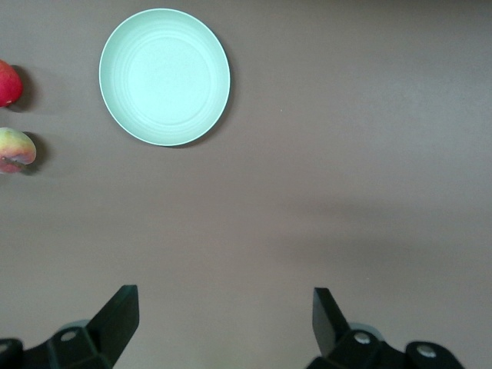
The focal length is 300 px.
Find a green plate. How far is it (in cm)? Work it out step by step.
Location: (164, 76)
Edge pixels: (98, 77), (230, 77)
Size in the image = 230 - 98 = 132 px
True size: about 23.2 cm
Distance = focal length * true size / size in the image = 300 * 23.2 / 132 = 52.7 cm
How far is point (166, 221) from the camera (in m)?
0.583
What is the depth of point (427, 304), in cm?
61.1
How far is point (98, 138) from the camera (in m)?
0.556
